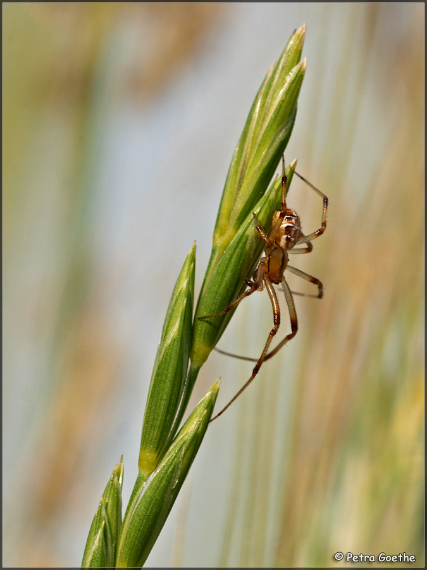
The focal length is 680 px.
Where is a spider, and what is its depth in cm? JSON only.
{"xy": [276, 270], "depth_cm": 3.8}
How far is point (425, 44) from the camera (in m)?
0.041
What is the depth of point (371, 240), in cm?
4.1
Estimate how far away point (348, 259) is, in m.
0.040
